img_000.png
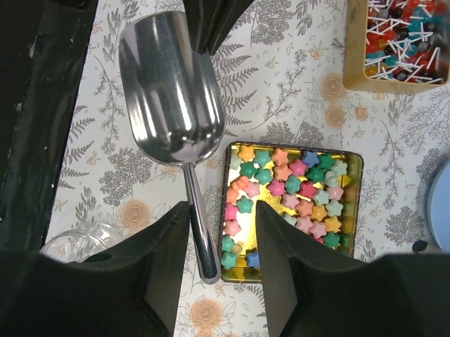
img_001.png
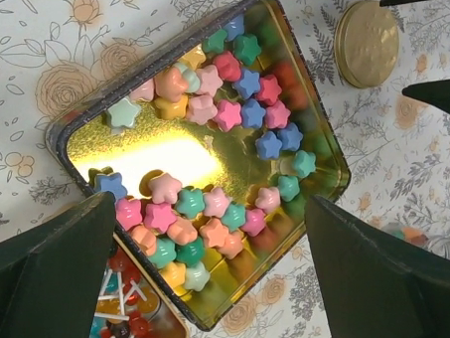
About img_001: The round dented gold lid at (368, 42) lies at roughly 370 millimetres from the camera.
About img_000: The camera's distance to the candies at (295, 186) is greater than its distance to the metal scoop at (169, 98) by 210 millimetres.
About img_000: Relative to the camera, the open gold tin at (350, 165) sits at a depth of 363 millimetres.
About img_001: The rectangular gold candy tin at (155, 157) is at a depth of 280 millimetres.
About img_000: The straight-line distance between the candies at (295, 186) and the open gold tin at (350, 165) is 78 millimetres.
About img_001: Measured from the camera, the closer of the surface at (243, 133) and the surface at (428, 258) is the surface at (428, 258).
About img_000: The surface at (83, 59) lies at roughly 361 millimetres from the camera.
